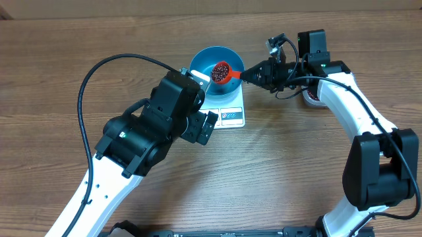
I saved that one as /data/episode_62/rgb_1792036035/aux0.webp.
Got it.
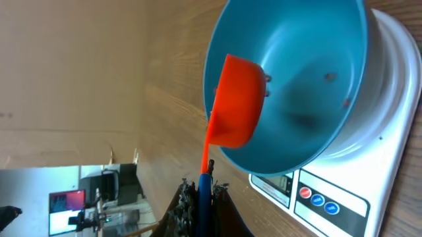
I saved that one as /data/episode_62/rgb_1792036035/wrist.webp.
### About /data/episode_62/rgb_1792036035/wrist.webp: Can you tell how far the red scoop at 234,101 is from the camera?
approximately 124 millimeters

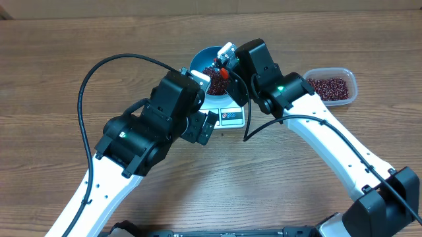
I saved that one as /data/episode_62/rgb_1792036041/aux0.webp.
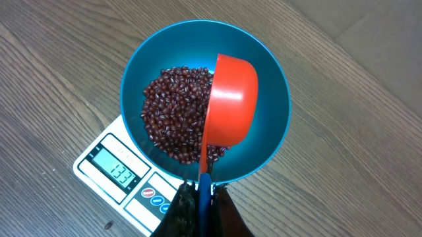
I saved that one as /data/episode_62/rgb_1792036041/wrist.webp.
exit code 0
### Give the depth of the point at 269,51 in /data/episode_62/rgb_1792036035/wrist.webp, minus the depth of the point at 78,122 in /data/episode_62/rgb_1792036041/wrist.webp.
-36 millimeters

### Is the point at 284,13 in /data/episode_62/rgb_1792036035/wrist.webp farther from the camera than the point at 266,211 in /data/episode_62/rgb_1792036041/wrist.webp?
no

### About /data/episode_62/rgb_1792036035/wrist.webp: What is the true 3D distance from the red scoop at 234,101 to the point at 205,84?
approximately 124 millimeters

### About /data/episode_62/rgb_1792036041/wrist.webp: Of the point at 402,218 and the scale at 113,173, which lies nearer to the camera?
the scale at 113,173

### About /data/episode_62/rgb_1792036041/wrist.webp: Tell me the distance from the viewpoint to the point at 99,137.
approximately 257 millimeters

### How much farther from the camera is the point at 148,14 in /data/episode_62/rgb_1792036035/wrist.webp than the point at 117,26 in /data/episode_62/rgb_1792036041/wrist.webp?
526 millimeters

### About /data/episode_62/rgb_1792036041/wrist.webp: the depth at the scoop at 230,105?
approximately 130 millimeters

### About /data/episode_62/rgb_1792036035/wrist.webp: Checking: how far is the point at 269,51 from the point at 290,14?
approximately 45 millimeters

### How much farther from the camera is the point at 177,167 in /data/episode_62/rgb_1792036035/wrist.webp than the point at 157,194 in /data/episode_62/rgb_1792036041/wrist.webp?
314 millimeters

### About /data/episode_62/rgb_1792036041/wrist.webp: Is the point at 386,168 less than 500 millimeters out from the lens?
yes

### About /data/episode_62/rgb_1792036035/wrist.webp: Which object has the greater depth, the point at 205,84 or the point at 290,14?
the point at 205,84

